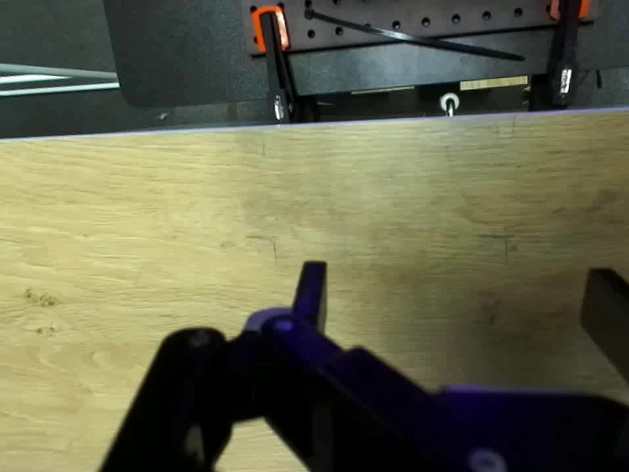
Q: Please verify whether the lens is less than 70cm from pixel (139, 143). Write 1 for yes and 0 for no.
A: 1
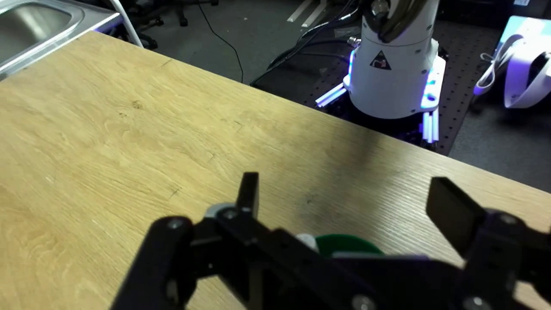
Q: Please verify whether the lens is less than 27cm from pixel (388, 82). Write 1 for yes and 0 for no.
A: 0
